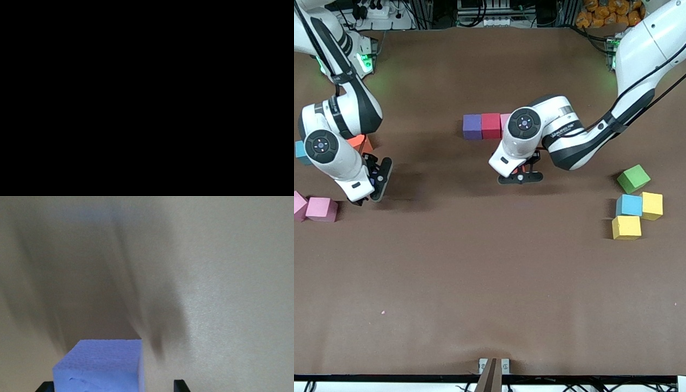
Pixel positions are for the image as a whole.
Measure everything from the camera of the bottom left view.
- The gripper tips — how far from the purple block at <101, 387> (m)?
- Approx. 0.034 m
